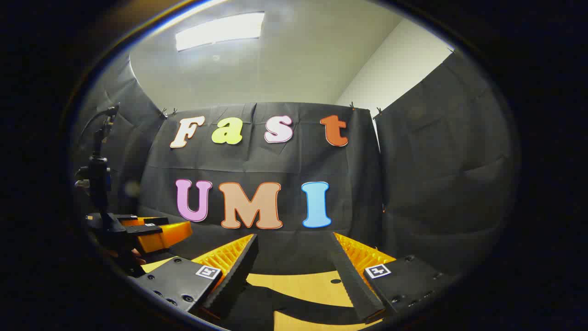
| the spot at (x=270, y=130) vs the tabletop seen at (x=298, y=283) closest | The tabletop seen at (x=298, y=283) |
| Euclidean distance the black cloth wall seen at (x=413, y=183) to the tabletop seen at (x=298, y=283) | 92 cm |
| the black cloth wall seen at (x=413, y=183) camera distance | 70 cm |
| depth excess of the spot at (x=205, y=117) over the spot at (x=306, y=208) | 18 cm |
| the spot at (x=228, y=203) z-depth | 79 cm |
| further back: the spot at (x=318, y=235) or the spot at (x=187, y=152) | The spot at (x=187, y=152) |
